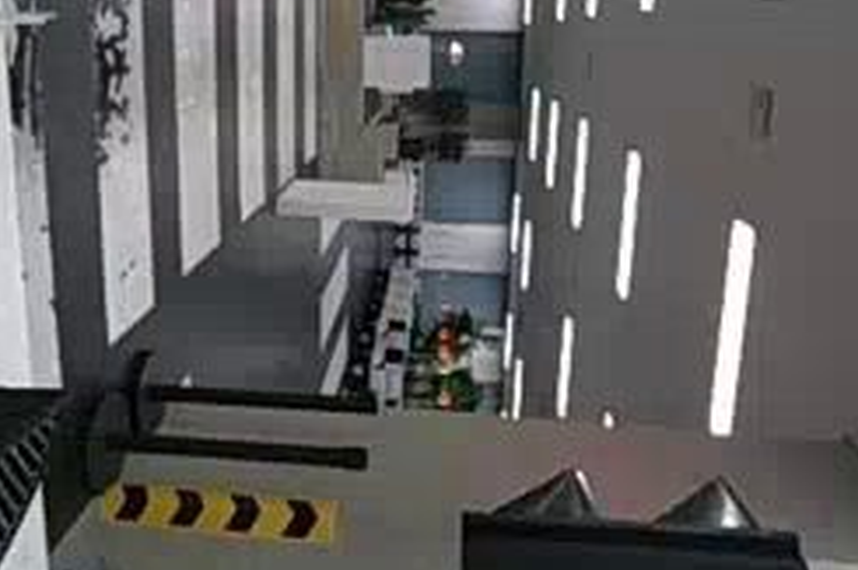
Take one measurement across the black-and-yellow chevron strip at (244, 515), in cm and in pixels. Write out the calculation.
Actual size ≈ 76.2 cm
Opposite edges: (102, 502), (332, 524)
Size in pixels = √((332 - 102)² + (524 - 502)²) = 231 px
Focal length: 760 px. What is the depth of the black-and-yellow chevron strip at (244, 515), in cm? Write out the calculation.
Distance = focal length · actual size / size in pixels = 760 · 76.2 / 231 = 250.7 cm
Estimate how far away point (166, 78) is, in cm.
298.3
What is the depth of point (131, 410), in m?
2.751
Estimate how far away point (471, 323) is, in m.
11.131
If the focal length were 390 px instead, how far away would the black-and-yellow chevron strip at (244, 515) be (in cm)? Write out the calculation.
Distance = focal length · actual size / size in pixels = 390 · 76.2 / 231 = 128.6 cm
